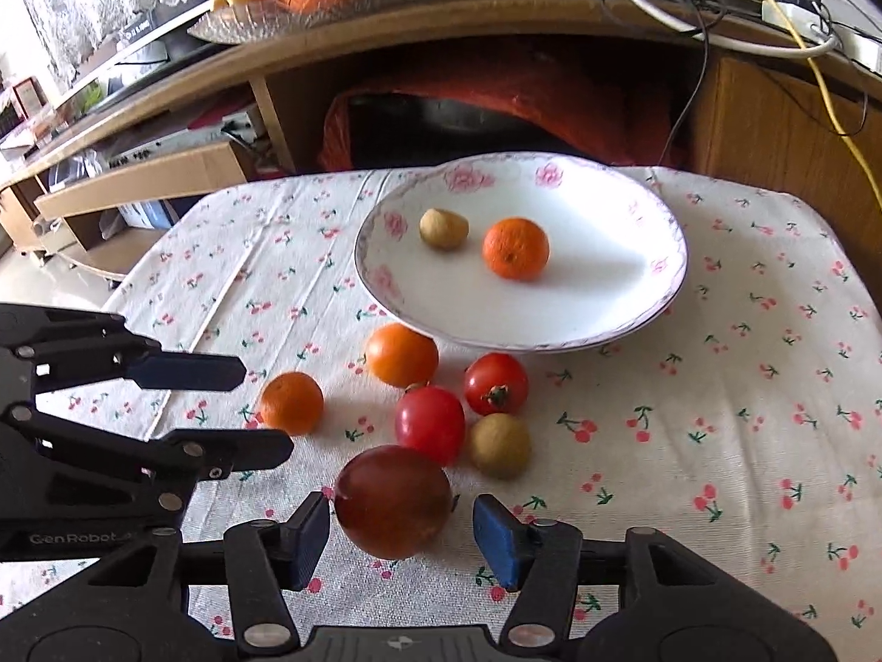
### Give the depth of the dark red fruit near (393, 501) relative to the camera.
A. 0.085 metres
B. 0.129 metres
B

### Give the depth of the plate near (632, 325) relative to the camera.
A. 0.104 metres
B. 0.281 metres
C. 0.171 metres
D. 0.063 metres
C

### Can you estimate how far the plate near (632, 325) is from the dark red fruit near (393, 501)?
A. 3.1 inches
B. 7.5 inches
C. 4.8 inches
C

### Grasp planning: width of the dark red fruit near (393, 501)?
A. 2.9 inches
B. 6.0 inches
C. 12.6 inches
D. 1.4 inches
D

